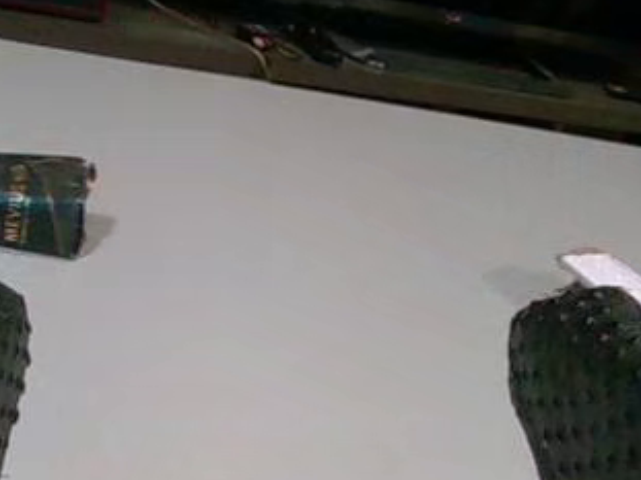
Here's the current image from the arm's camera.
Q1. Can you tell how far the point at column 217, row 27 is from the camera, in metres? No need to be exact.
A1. 1.21

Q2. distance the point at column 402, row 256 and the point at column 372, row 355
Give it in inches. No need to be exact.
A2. 4

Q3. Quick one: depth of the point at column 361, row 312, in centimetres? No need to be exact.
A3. 38

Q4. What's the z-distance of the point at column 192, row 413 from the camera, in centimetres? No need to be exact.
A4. 28

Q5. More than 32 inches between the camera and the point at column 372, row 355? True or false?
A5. false

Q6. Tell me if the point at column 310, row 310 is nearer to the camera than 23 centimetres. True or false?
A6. false

